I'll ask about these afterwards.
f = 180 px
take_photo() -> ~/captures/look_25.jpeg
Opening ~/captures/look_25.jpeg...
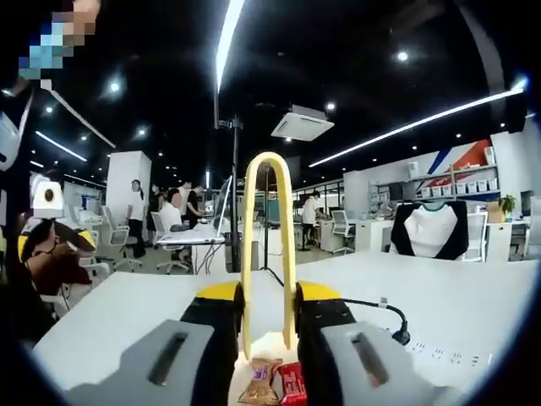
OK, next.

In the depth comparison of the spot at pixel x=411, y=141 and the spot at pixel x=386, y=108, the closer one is the spot at pixel x=386, y=108.
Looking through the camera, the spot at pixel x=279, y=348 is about 0.19 metres away.
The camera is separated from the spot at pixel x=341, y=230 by 3.43 metres.
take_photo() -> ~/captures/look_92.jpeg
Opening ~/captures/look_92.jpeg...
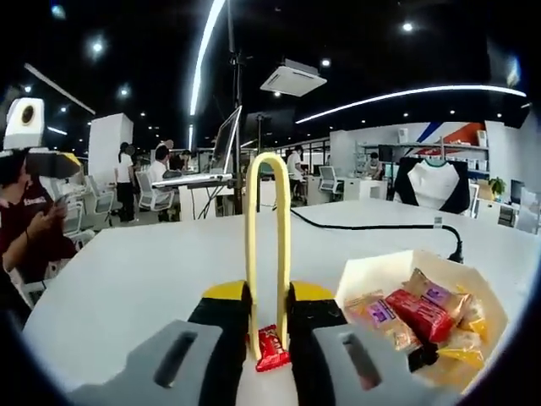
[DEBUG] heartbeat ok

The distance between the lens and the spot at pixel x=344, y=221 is 0.46 metres.
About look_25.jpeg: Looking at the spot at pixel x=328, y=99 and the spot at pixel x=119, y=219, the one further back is the spot at pixel x=119, y=219.
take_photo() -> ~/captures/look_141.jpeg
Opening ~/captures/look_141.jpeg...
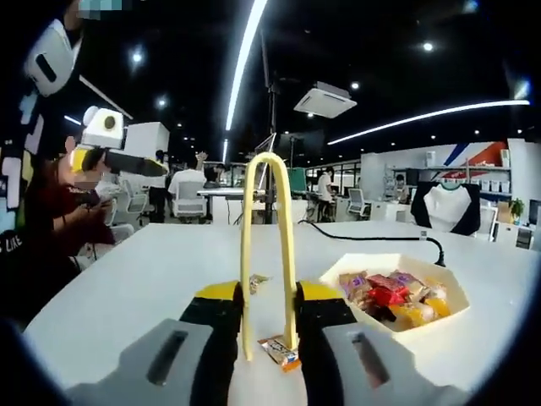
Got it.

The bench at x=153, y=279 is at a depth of 0.19 metres.
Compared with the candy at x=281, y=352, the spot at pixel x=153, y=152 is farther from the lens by 3.57 metres.
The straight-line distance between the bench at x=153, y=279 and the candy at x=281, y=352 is 0.19 metres.
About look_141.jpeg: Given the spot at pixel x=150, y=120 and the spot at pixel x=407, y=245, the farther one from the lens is the spot at pixel x=150, y=120.
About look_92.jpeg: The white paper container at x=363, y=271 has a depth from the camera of 0.17 metres.
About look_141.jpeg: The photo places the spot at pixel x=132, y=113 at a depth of 3.30 metres.
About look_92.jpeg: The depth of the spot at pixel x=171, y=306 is 0.14 metres.
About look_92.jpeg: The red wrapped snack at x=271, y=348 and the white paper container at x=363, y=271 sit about 0.13 metres from each other.
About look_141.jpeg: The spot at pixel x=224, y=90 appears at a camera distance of 3.04 metres.
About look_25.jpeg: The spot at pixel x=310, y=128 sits 3.01 metres from the camera.
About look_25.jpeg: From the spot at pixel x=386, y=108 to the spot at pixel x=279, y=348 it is 3.76 metres.
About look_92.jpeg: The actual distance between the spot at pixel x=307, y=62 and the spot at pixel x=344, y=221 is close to 3.13 metres.
